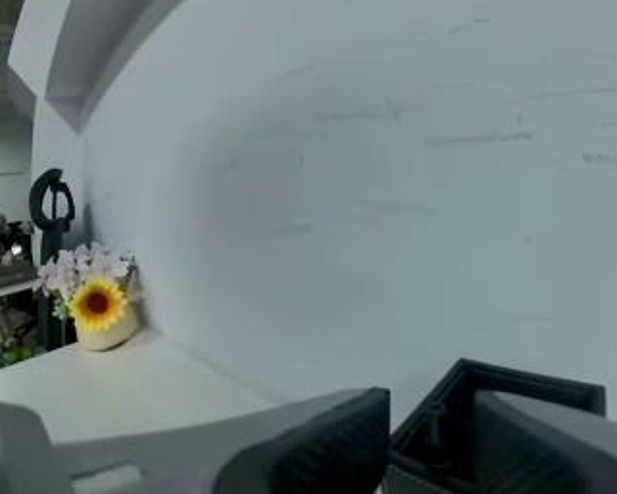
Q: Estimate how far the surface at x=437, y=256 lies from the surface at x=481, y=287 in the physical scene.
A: 3.7 cm.
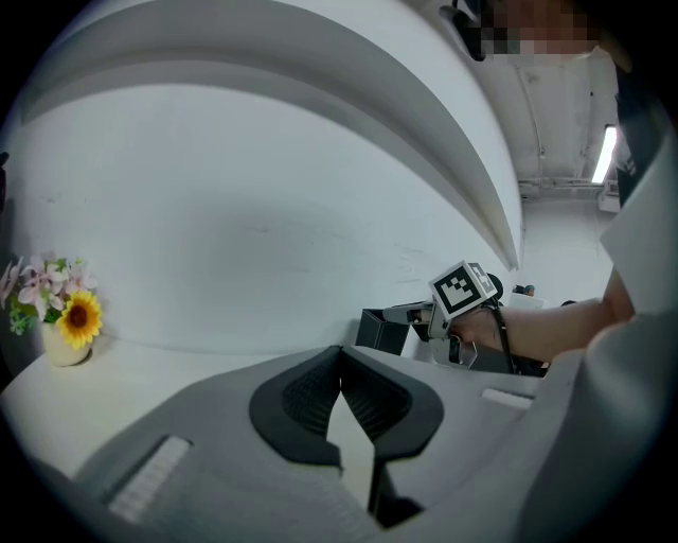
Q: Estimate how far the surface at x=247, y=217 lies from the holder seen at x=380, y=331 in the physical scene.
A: 35.4 cm.
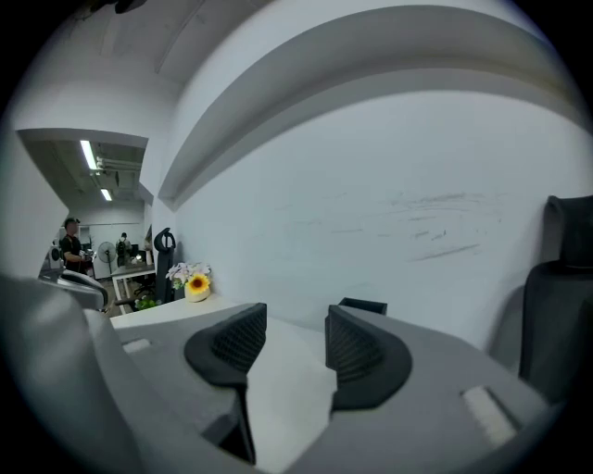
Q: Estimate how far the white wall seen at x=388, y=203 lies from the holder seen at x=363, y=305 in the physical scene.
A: 20.7 cm.
